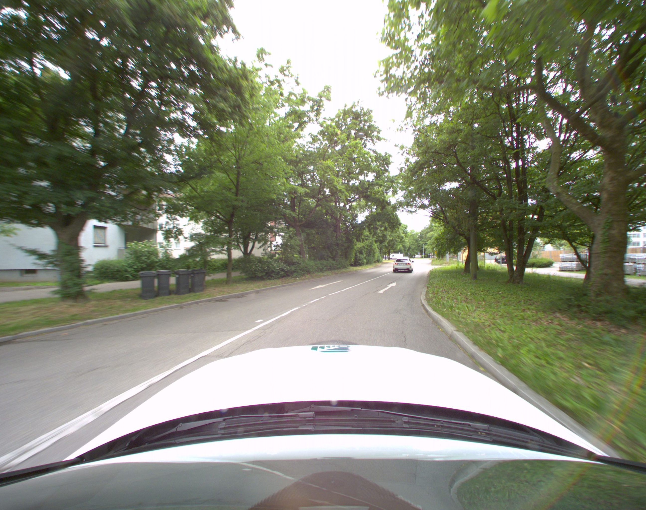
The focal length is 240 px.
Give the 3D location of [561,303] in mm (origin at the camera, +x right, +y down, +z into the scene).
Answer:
(5445, 1142, 5637)

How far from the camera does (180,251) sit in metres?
35.2

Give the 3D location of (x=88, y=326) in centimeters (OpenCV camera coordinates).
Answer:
(-552, 166, 558)

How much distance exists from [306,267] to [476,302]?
1178 centimetres

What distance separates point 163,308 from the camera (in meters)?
7.28

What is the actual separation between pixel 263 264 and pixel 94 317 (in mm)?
8451

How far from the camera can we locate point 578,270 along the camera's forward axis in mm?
22059

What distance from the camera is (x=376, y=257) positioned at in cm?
4929

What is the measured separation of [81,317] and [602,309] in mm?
11753

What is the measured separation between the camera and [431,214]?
62.2 feet

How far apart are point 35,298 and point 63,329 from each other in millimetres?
5001

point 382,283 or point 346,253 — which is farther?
point 346,253

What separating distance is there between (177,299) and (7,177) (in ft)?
15.6

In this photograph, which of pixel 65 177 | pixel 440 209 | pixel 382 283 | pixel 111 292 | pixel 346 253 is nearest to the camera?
pixel 65 177

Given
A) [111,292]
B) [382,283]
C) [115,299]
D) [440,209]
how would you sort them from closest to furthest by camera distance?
[115,299], [111,292], [382,283], [440,209]

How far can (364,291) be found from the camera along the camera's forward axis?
35.5 feet

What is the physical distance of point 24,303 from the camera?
718 centimetres

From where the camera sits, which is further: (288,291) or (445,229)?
(445,229)

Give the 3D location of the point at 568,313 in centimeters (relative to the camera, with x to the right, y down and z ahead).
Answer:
(525, 129, 527)

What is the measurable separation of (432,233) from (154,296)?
46.5m

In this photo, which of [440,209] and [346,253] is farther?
[346,253]

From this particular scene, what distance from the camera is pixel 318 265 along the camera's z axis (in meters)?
19.2

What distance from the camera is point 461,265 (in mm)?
24669
